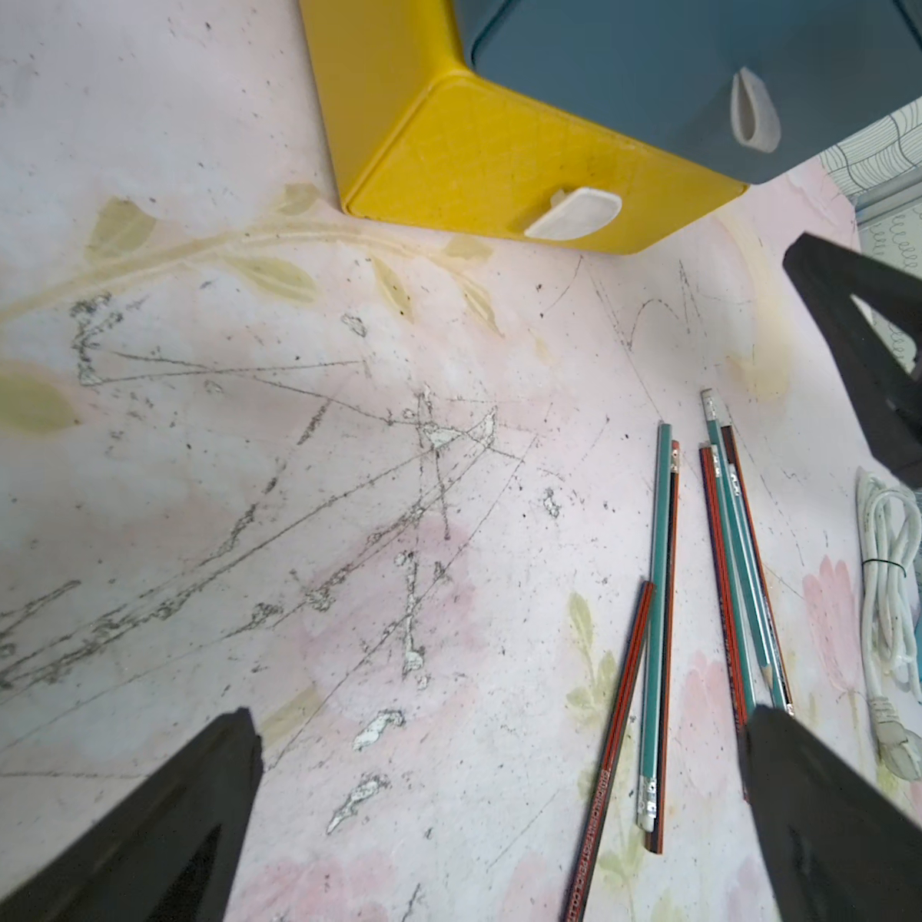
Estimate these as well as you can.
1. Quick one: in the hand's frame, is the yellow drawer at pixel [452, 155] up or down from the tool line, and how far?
The gripper should go 9.2 cm up.
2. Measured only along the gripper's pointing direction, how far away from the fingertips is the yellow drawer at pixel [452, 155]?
13.1 cm from the fingertips.
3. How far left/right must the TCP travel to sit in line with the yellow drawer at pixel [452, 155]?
Maybe 1.6 cm left.
